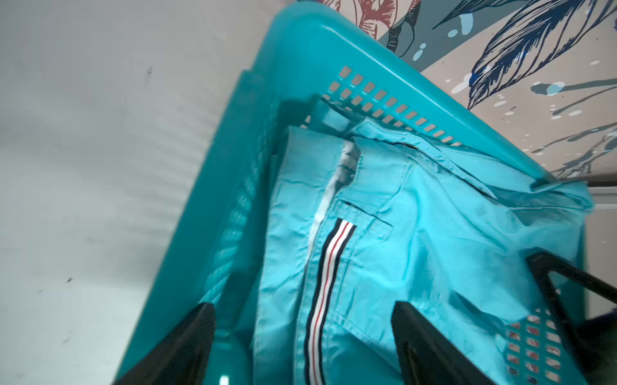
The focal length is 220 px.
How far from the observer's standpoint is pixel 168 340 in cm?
6.9

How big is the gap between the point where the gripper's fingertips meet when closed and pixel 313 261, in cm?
5.6

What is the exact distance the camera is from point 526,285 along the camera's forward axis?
216 millimetres

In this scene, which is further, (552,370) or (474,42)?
(474,42)

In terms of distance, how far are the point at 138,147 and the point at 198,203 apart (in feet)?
0.340

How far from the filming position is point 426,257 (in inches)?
7.90

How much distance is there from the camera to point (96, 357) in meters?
0.140

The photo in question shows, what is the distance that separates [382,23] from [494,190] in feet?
0.718

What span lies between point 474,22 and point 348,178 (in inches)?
10.12

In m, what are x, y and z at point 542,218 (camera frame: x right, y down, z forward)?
(0.240, 0.028, 0.218)

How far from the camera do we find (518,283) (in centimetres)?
21.6

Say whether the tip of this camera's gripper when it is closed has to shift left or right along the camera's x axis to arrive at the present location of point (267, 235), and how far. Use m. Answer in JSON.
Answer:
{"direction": "left", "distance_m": 0.025}

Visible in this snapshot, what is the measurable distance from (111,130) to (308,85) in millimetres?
142

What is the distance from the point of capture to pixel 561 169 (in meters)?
0.530

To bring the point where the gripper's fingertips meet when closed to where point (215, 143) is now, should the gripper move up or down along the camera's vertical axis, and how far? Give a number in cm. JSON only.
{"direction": "up", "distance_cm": 7.0}

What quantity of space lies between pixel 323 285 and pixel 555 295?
0.719 feet

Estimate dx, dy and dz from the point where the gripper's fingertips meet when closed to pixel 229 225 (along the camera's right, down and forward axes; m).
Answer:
(-0.039, -0.033, 0.015)

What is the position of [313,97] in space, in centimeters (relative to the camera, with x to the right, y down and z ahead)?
(0.6, -6.6, 16.8)

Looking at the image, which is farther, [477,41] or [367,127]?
[477,41]

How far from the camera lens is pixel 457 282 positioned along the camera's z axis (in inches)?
8.22

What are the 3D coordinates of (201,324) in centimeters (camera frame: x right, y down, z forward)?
(-4.0, 4.8, 8.2)

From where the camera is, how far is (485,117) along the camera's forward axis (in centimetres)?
39.5

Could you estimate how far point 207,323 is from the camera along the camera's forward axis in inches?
3.44

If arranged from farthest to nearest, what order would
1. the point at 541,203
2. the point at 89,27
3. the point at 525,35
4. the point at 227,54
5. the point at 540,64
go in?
the point at 540,64, the point at 525,35, the point at 541,203, the point at 227,54, the point at 89,27

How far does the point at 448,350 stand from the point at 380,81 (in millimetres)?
144

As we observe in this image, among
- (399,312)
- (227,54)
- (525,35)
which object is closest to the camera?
(399,312)
